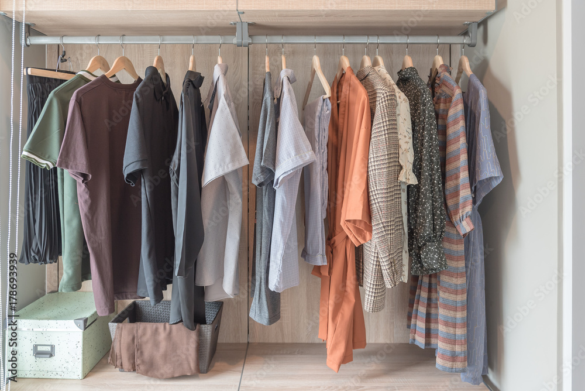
farther of the green storage box located at (61, 336) and the woven storage basket located at (162, 316):
the woven storage basket
the green storage box located at (61, 336) width across:
0.33 meters
longest side of the metal hanging rod located at (251, 41):
1.66 meters
lens-to-wooden hanger located at (321, 79) distance:
1.38 meters
